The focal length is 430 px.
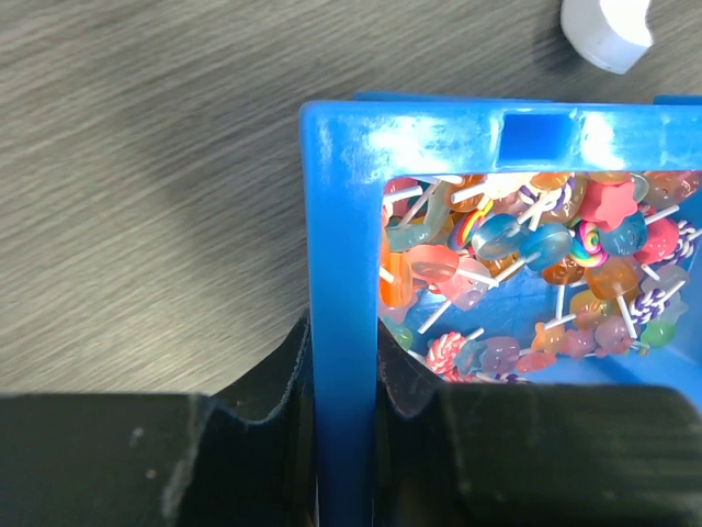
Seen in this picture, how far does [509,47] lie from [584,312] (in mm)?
134

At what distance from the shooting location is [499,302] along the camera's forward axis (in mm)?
209

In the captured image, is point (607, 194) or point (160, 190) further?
point (607, 194)

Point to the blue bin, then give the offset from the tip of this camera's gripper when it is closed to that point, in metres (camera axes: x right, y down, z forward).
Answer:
(342, 221), offset (0.002, -0.026, -0.073)

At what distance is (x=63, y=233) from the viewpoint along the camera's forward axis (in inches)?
5.93

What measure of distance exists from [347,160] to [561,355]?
20.5cm

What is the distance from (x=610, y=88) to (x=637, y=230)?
0.074 metres

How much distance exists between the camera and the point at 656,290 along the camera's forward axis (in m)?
0.220

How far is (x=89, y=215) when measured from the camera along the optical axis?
151 mm

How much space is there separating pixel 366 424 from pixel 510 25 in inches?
6.89

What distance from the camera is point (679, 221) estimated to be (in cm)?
20.6

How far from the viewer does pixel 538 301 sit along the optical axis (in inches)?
8.40

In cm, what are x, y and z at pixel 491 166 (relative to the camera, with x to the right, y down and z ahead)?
(2.5, -1.8, 7.7)

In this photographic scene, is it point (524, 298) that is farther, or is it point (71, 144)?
point (524, 298)

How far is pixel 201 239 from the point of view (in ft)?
0.554

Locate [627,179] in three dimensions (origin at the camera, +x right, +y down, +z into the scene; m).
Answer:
(0.115, -0.036, 0.178)

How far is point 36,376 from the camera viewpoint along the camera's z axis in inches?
6.51

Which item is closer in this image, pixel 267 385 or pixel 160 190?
pixel 267 385
